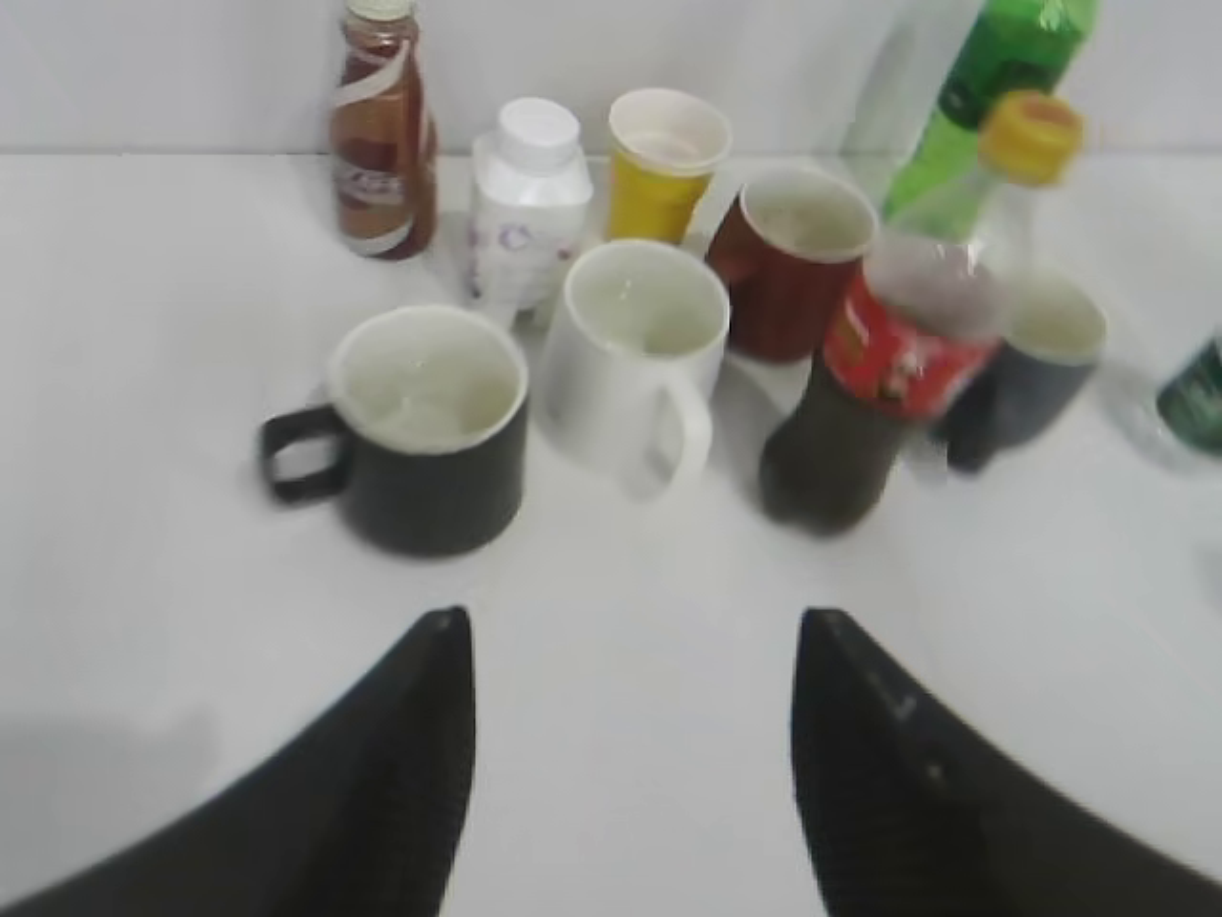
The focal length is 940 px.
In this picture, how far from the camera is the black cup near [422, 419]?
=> 0.471m.
